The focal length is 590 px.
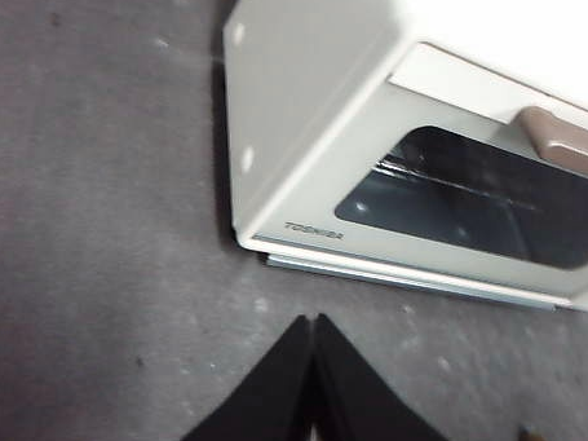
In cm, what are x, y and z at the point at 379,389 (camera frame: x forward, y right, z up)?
(8.8, 1.3, -2.5)

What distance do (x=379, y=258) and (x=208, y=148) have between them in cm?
14.8

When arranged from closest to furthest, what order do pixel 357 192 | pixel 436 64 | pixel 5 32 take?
pixel 436 64, pixel 357 192, pixel 5 32

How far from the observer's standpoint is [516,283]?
1.496ft

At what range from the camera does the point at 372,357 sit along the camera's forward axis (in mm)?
397

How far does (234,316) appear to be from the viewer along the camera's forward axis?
36.2cm

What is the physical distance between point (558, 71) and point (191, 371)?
245 millimetres

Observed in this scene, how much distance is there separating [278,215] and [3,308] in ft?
0.486

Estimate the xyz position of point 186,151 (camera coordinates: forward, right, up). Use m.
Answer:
(0.420, -0.077, 0.049)

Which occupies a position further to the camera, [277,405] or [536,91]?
[536,91]

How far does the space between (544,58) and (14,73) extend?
1.055 ft

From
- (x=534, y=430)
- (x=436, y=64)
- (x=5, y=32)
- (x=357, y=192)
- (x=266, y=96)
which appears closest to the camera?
(x=436, y=64)

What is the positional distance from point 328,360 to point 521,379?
408 millimetres

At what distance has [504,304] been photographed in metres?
0.498

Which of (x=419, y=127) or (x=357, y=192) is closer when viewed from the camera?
(x=419, y=127)

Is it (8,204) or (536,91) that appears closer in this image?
(536,91)

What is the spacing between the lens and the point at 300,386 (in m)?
0.101

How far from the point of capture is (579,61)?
296 mm

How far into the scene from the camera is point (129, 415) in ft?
0.986

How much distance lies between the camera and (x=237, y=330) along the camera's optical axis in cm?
35.8

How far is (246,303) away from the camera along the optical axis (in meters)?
0.372

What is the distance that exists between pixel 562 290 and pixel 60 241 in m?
0.379

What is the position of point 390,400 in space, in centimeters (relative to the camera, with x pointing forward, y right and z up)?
(8.5, 1.4, -2.6)
